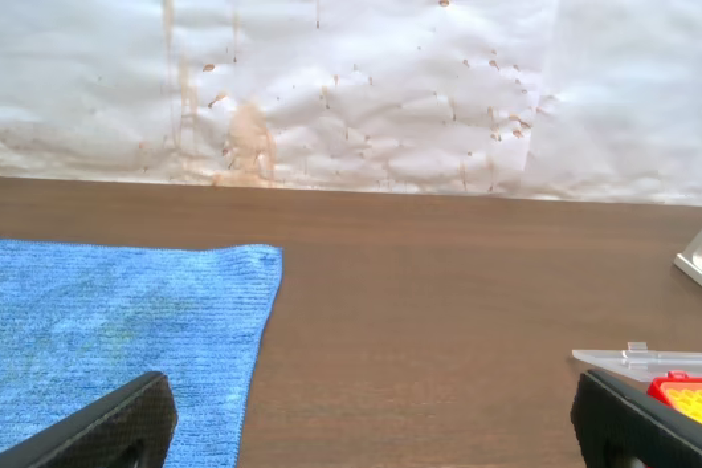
**How much left-right adjustment before the fingers are lined up with the cloth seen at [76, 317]?**
left by 255 millimeters

**If the end effector travels 300 millimeters straight along where it's pointed, does it stop short of the cloth? Return a boolean.**
false

